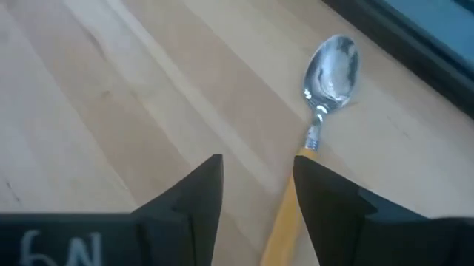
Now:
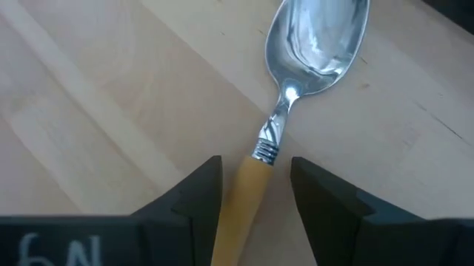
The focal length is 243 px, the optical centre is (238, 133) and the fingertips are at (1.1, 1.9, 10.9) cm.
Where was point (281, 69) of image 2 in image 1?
[314, 96]
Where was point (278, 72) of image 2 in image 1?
[312, 98]
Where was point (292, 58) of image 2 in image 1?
[321, 90]
